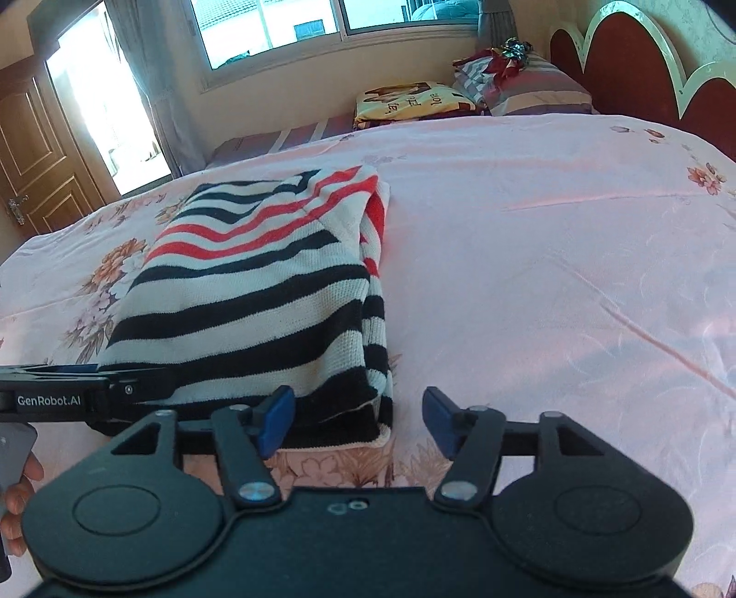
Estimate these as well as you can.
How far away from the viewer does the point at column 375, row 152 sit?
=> 41.9 centimeters
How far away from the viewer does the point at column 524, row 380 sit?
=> 16.2 centimeters
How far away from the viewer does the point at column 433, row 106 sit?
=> 108.1 centimeters
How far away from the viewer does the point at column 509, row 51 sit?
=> 104.8 centimeters
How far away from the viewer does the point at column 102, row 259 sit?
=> 39.5 centimeters
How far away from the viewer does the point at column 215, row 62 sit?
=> 143.4 centimeters
